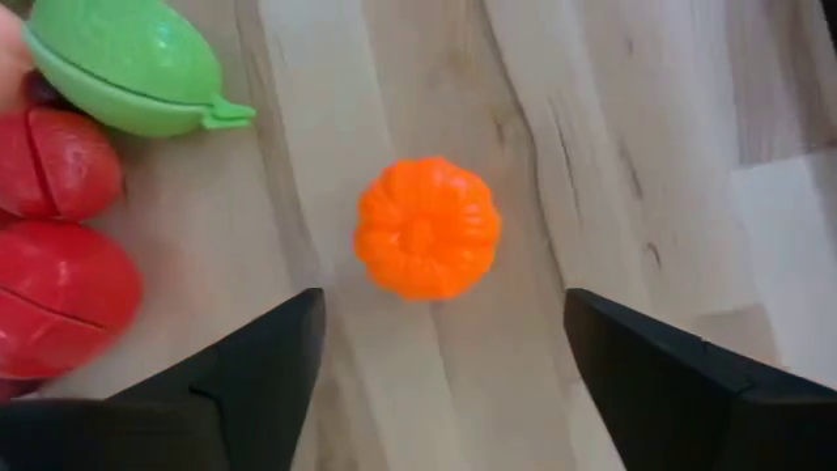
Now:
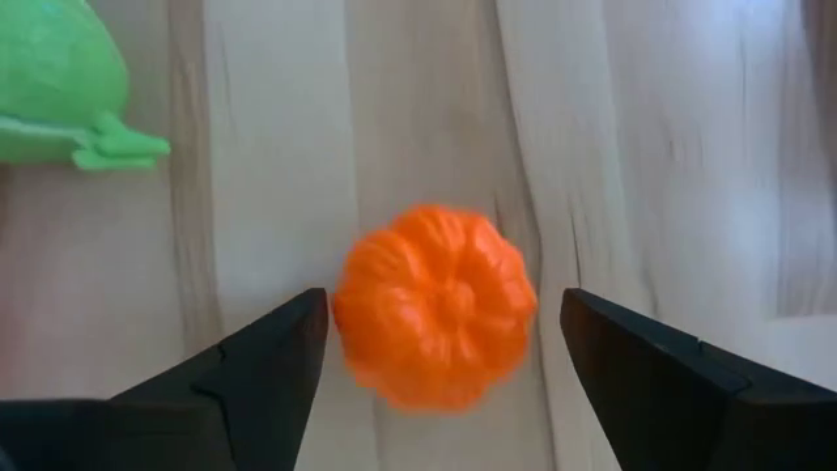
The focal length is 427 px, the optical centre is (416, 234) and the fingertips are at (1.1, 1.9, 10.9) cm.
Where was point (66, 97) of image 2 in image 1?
[190, 85]
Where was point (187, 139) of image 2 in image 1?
[264, 104]
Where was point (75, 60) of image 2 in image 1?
[191, 61]
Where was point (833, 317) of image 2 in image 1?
[792, 159]
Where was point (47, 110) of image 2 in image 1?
[183, 94]
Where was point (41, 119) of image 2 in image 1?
[180, 100]
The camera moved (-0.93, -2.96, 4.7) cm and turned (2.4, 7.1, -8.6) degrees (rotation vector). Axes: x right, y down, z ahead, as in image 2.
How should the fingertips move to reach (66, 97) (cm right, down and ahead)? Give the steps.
Same point in image 1: (190, 85)
Lens distortion: small
Corrected for the turn = (190, 85) rotated by (-2.4, -7.1, 8.6) degrees = (148, 57)
Parallax in x = 148 - 66 = 82 px
Pixels from centre = 148 - 416 = -268 px
Depth = (focal length * move right - pixels from centre * move ahead) / parallax = (427 * (-0.93) - (-268) * 4.7) / 82 = (-397.11 - (-1259.6)) / 82 = 862.49 / 82 = 10.5 cm
Right of the camera = (x - centre x) * depth / focal length = (66 - 416) * 10.5 / 427 = -8.6 cm
Down from the camera = (y - centre y) * depth / focal length = (97 - 234) * 10.5 / 427 = -3.4 cm
Offset = (right, down, depth) - fingertips = (-8.6, -3.4, 10.5) - (1.1, 1.9, 10.9) = (-9.7, -5.3, -0.4) cm
Between the fingers? no
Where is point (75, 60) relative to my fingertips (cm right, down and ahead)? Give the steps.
Same point in image 1: (191, 61)
Lens distortion: small
Corrected for the turn = (191, 61) rotated by (-2.4, -7.1, 8.6) degrees = (153, 32)
Parallax in x = 153 - 75 = 78 px
Pixels from centre = 153 - 416 = -263 px
Depth = (focal length * move right - pixels from centre * move ahead) / parallax = (427 * (-0.93) - (-263) * 4.7) / 78 = (-397.11 - (-1236.1)) / 78 = 838.99 / 78 = 10.8 cm
Right of the camera ≈ -8.8 cm
Down from the camera ≈ -4.5 cm
Offset = (right, down, depth) - fingertips = (-8.8, -4.5, 10.8) - (1.1, 1.9, 10.9) = (-9.9, -6.4, -0.1) cm
Between the fingers? no
